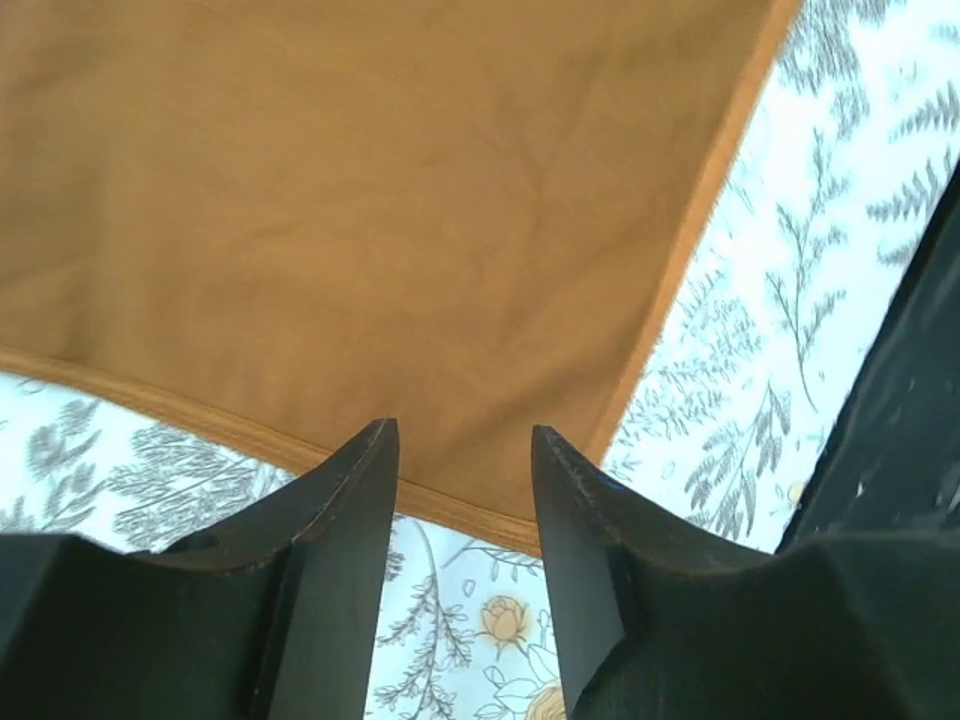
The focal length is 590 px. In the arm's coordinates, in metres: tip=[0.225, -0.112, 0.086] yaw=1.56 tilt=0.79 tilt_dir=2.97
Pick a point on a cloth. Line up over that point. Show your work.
Cloth: at (294, 221)
Spot straight below the gripper: (435, 396)
Gap right in the picture ≈ -0.049 m
Gap up in the picture ≈ 0.061 m
Picture right, in the arm's axes = (cos(yaw), sin(yaw)) = (cos(1.56), sin(1.56)) = (0.011, 1.000)
Picture up, in the arm's axes = (-sin(yaw), cos(yaw)) = (-1.000, 0.011)
Move = gap right * picture right + gap up * picture up = -0.049 * (0.011, 1.000) + 0.061 * (-1.000, 0.011) = (-0.062, -0.048) m
Target = tip + move = (0.225, -0.112) + (-0.062, -0.048) = (0.163, -0.160) m
Distance to move = sqrt((-0.062)^2 + (-0.048)^2) = 0.078 m
Lined up already (within 0.02 m)? 0.078 >= 0.02, so no
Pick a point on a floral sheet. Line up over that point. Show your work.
Floral sheet: at (851, 143)
Spot straight below the gripper: (435, 396)
Gap right in the picture ≈ 0.164 m
Gap up in the picture ≈ 0.099 m
Picture right, in the arm's axes = (cos(yaw), sin(yaw)) = (cos(1.56), sin(1.56)) = (0.011, 1.000)
Picture up, in the arm's axes = (-sin(yaw), cos(yaw)) = (-1.000, 0.011)
Move = gap right * picture right + gap up * picture up = 0.164 * (0.011, 1.000) + 0.099 * (-1.000, 0.011) = (-0.097, 0.165) m
Target = tip + move = (0.225, -0.112) + (-0.097, 0.165) = (0.128, 0.053) m
Distance to move = sqrt((-0.097)^2 + 0.165^2) = 0.191 m
Lined up already (within 0.02 m)? 0.191 >= 0.02, so no
